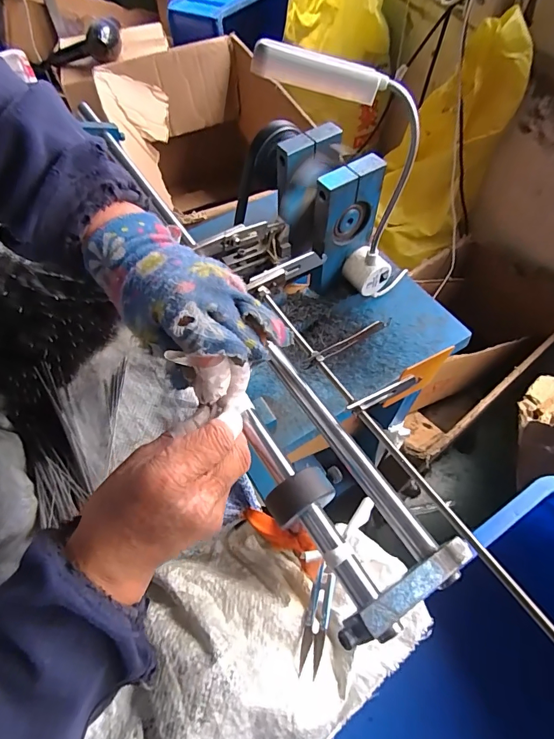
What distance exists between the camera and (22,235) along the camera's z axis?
24.8 centimetres

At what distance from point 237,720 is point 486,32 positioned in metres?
1.068

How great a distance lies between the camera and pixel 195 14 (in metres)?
1.223

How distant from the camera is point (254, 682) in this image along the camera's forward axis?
29.0 cm

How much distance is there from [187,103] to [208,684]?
3.465 ft

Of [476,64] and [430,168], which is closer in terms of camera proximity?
[476,64]

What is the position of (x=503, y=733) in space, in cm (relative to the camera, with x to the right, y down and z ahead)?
(29.6, 48.1, 55.0)

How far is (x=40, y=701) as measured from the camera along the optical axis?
19.7 cm

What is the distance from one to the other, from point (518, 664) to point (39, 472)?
67.9 centimetres

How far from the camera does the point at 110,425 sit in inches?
15.88

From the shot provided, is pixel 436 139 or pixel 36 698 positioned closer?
pixel 36 698

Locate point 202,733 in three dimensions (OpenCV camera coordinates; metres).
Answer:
(-0.051, 0.244, 0.269)

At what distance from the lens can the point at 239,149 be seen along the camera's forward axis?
0.978 meters

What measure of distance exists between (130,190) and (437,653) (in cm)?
72.1

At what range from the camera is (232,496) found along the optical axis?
358 millimetres

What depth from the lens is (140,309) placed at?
0.790 ft

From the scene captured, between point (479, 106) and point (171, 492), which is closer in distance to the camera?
point (171, 492)

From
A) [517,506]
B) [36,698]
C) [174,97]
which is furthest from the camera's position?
[174,97]

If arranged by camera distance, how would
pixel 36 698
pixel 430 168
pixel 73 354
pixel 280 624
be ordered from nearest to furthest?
pixel 36 698, pixel 280 624, pixel 73 354, pixel 430 168

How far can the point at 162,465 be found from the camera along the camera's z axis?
0.210 meters

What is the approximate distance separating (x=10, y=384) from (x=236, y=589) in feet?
0.917

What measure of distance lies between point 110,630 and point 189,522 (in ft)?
0.222

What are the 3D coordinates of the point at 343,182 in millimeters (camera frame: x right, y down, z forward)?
(55, -159, 366)
